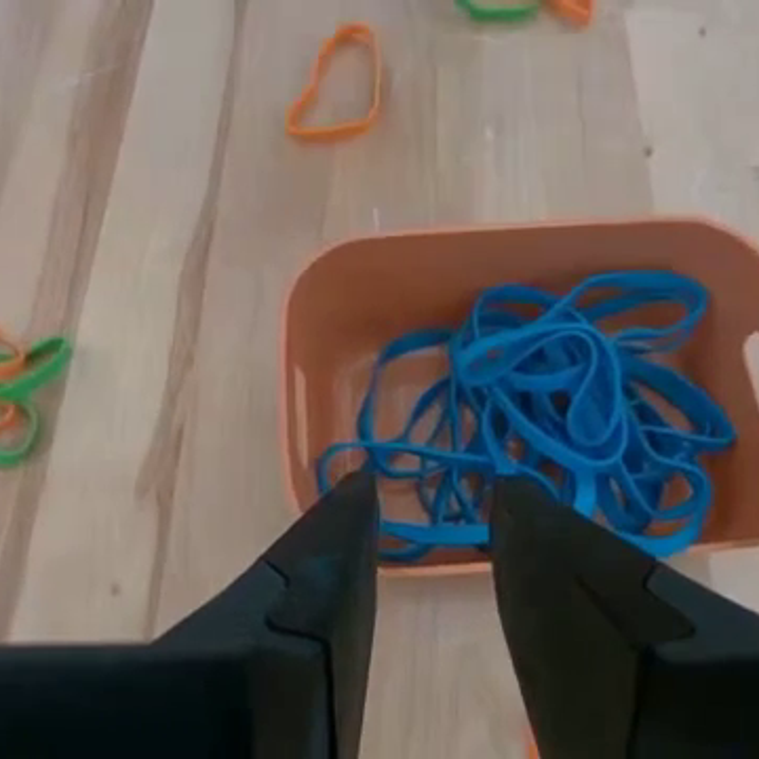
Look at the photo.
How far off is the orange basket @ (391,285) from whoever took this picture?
Roughly 23.3 centimeters.

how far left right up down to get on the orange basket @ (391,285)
Shift 0.5 centimeters left and 0.5 centimeters up.

